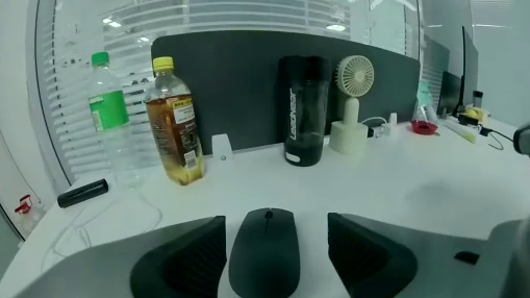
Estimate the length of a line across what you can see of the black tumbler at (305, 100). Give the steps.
True size ≈ 18.7 cm
Edges: (305, 57), (305, 166)
Size in pixels = 166 - 57 = 109 px
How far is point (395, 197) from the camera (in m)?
0.199
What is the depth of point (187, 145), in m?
0.224
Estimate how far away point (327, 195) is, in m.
0.219
